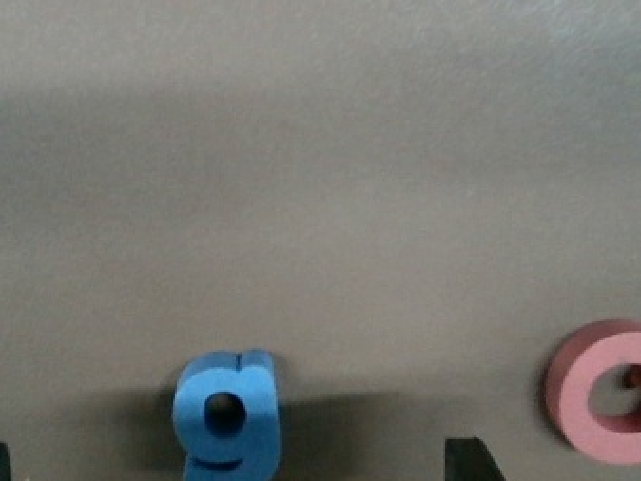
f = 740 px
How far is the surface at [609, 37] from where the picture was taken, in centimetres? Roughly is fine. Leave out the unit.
16
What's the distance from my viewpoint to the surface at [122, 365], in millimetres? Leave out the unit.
171
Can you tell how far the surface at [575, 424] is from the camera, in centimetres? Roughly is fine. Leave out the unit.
17
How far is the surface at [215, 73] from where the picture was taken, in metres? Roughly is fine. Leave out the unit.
0.15
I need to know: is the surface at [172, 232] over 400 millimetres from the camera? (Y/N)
N.
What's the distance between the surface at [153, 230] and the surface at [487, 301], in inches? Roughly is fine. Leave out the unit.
3
